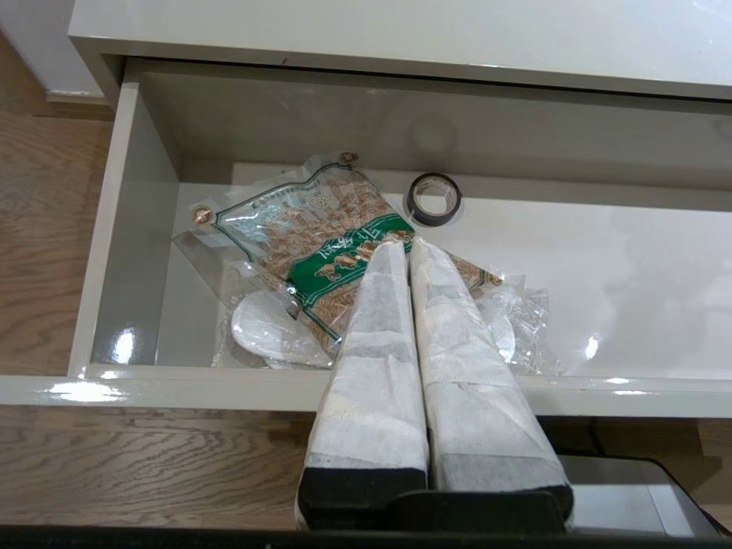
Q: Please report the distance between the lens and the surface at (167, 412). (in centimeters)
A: approximately 90.1 cm
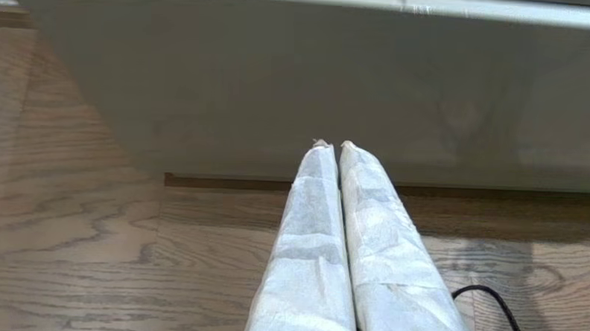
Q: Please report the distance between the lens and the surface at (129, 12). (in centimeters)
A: approximately 46.1 cm
